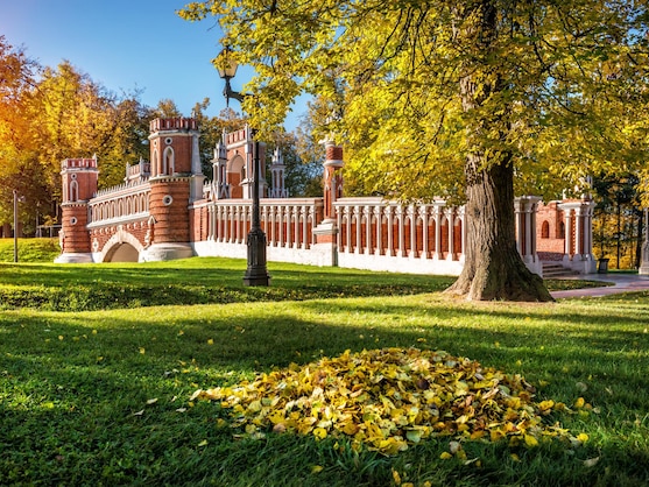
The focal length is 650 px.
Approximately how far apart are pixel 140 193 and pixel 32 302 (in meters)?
26.2

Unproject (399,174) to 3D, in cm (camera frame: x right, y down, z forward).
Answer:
(127, -118, 1118)

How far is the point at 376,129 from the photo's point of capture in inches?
439

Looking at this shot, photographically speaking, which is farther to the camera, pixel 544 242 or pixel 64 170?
pixel 64 170

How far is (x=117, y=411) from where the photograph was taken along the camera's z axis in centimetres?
433

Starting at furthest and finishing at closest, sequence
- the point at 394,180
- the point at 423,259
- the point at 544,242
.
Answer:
1. the point at 544,242
2. the point at 423,259
3. the point at 394,180

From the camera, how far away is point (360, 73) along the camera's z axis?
35.5 feet

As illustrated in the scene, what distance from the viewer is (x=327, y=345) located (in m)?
6.52

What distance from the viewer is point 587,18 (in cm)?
790

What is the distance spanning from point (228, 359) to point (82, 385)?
1407 mm

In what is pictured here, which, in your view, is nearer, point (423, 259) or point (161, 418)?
point (161, 418)

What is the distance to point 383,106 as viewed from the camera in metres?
10.7

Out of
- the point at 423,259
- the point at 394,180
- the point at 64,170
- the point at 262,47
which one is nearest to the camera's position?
the point at 262,47

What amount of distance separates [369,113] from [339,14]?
6.20 ft

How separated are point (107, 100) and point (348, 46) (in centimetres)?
4707

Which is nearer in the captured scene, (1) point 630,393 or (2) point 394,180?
(1) point 630,393

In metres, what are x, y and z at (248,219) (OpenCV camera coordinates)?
(-3.26, -1.03, 28.09)

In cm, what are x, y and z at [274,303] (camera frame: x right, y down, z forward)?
(-82, 98, 1065)

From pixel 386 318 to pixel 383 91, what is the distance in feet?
12.2

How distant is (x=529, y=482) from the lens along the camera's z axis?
3313mm

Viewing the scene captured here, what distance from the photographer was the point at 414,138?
10.3 metres

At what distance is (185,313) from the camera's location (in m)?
9.12

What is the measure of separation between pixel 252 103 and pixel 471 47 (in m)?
3.79
